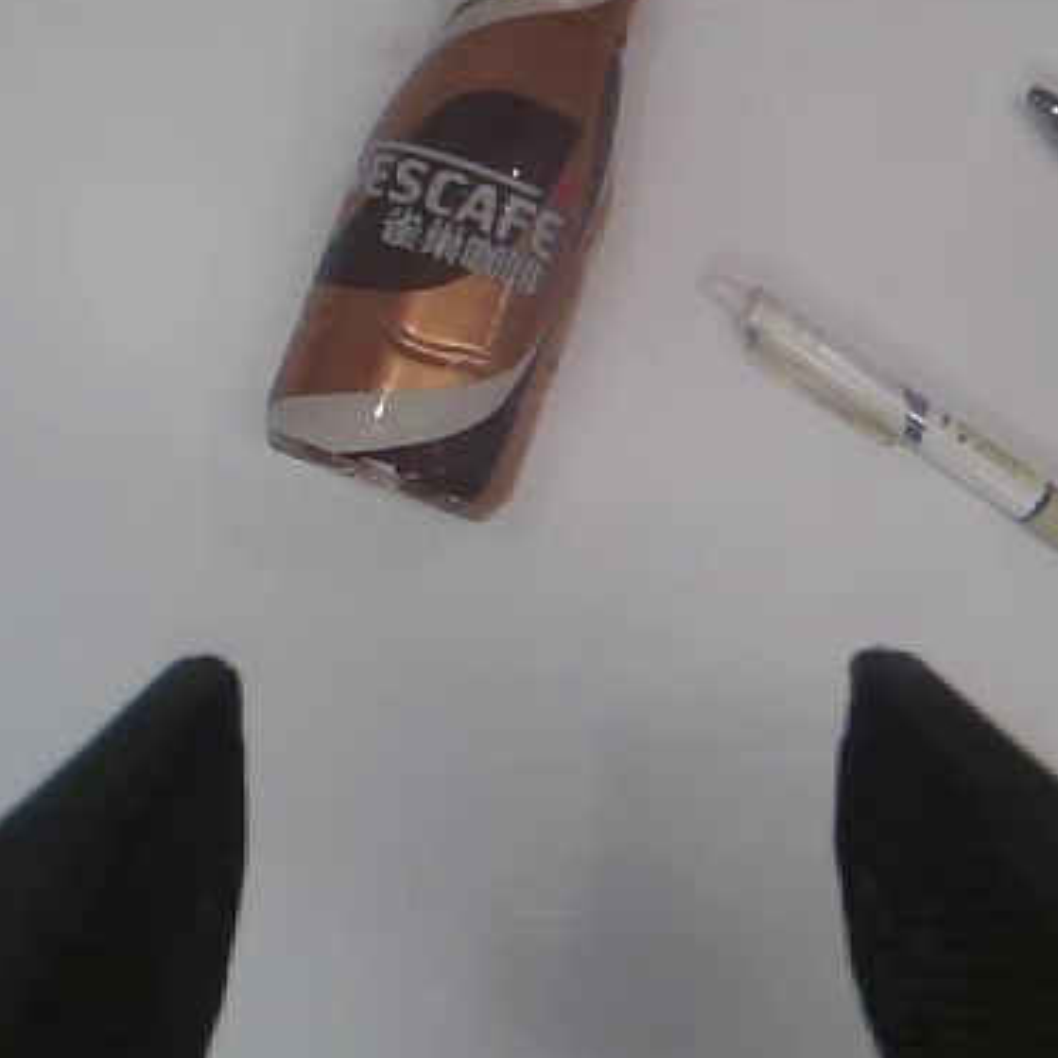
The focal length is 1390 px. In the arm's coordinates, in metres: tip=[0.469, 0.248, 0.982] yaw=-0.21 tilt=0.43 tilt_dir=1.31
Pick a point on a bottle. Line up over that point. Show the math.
Bottle: pixel (421, 355)
Where the gripper would land: (504, 567)
Gap right in the image ≈ -0.019 m
Gap up in the image ≈ 0.047 m
Image right, in the arm's axes = (cos(yaw), sin(yaw)) = (cos(-0.21), sin(-0.21)) = (0.978, -0.208)
Image up, in the arm's axes = (-sin(yaw), cos(yaw)) = (0.208, 0.978)
Move = gap right × image right + gap up × image up = -0.019 × (0.978, -0.208) + 0.047 × (0.208, 0.978) = (-0.009, 0.050) m
Target = tip + move = (0.469, 0.248) + (-0.009, 0.050) = (0.460, 0.298) m
Length of the move = √((-0.009)² + 0.050²) = 0.051 m
Already lined up (within 0.02 m)? 0.051 ≥ 0.02, so no
